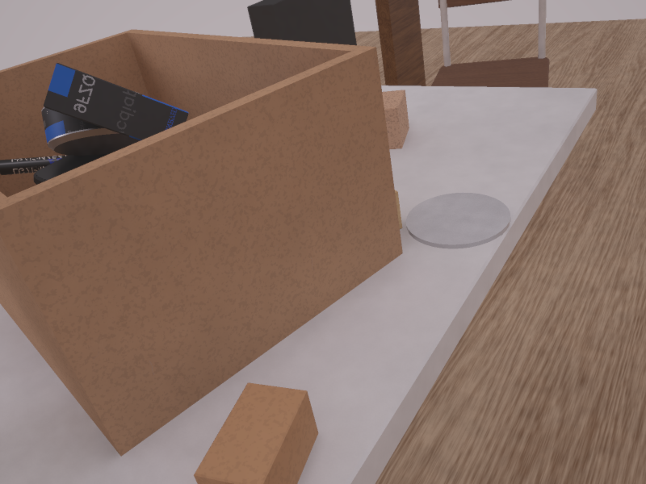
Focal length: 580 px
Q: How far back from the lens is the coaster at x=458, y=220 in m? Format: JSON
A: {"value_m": 0.506}
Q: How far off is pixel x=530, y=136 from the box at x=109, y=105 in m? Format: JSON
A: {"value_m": 0.445}
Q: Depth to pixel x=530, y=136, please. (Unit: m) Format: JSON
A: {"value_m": 0.633}
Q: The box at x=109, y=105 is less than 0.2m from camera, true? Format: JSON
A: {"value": false}
